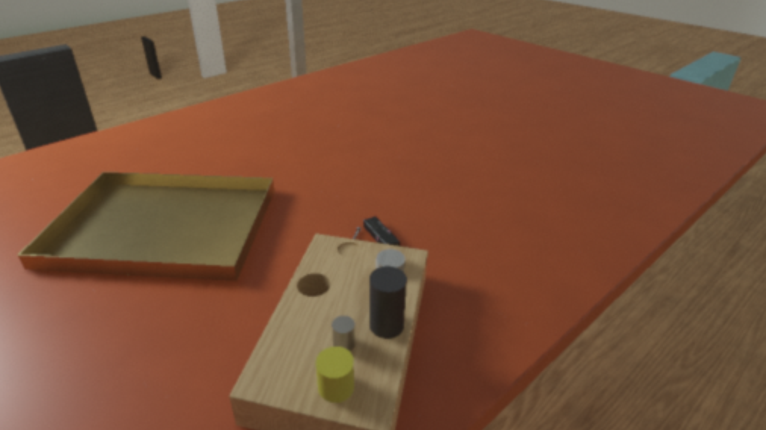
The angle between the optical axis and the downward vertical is 55°.
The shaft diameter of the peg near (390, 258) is 29 mm.
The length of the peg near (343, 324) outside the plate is 24 mm.
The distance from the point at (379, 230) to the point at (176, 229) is 255 mm.
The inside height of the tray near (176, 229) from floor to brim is 20 mm.
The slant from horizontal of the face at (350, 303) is 0°.
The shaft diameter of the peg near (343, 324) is 19 mm.
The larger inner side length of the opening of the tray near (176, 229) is 244 mm.
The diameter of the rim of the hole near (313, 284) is 33 mm.
